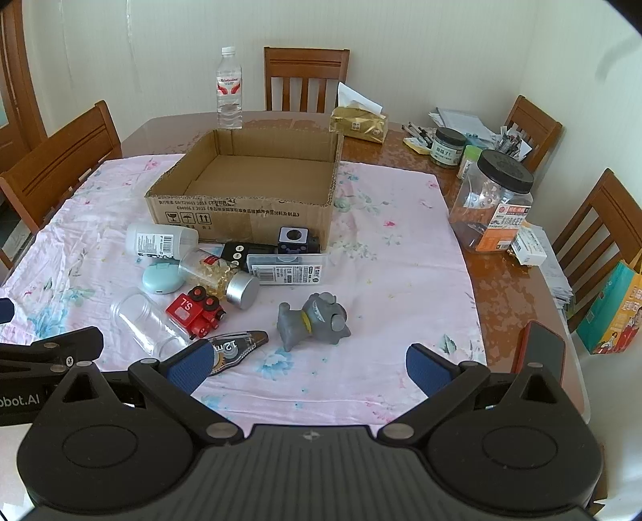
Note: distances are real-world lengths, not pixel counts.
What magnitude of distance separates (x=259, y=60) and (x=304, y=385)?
1.423 m

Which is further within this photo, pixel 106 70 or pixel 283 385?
pixel 106 70

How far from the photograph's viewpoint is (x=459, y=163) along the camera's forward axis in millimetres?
592

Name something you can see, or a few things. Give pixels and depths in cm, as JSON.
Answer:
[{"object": "phone", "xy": [540, 353], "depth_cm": 28.8}, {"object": "tape dispenser", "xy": [235, 347], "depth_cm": 29.1}, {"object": "gold tissue pack", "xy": [358, 122], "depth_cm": 61.7}, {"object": "red toy train", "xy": [196, 311], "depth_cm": 29.7}, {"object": "empty cardboard box", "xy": [241, 219], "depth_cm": 36.2}, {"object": "grey toy", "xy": [313, 321], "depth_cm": 28.9}]

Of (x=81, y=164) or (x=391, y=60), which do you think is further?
(x=391, y=60)

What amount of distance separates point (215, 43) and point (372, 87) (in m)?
0.792

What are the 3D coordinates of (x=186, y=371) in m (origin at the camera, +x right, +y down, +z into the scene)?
(-0.048, 0.037, 0.103)

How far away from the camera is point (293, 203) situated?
33.6 cm

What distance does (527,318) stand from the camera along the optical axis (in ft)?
1.110

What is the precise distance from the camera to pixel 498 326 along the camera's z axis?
330 mm

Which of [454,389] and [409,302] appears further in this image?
[409,302]

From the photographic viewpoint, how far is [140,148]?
2.019ft

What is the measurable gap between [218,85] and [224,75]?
0.100ft

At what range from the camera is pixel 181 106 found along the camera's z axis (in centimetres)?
129.6

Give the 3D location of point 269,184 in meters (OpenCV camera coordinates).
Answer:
(-0.068, -0.149, 0.477)

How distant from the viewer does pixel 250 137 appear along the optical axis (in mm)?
517

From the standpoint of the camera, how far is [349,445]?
0.052 m

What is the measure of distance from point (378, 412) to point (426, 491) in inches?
9.76
